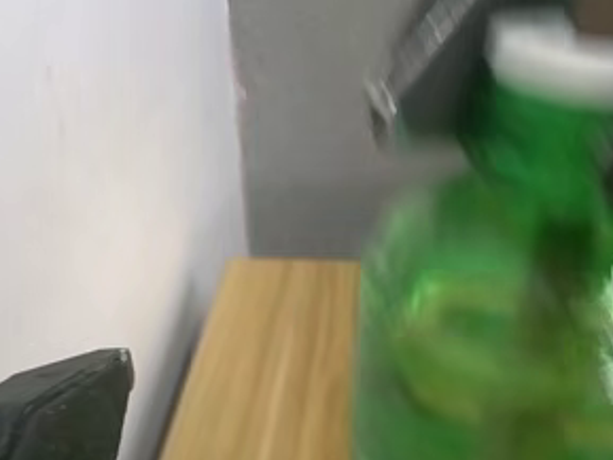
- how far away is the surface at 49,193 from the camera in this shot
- 34.9 centimeters
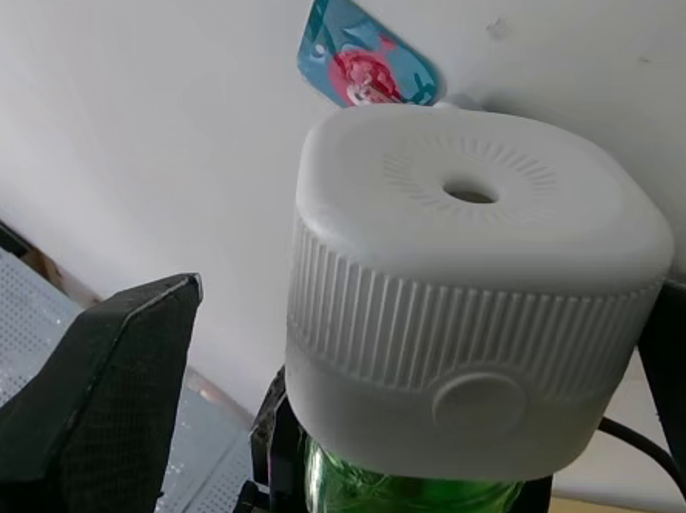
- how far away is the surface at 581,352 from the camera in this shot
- 7.7 centimeters
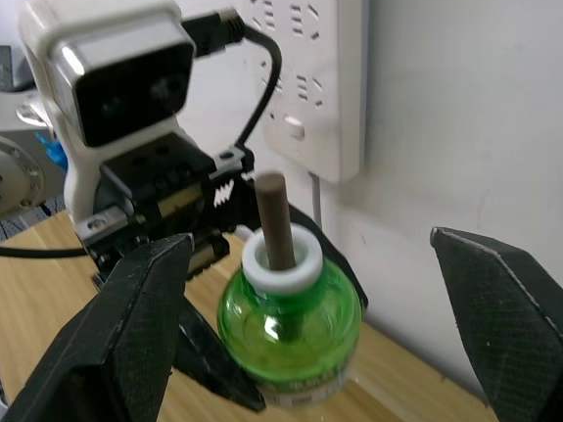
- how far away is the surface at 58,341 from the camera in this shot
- 6.5 centimeters
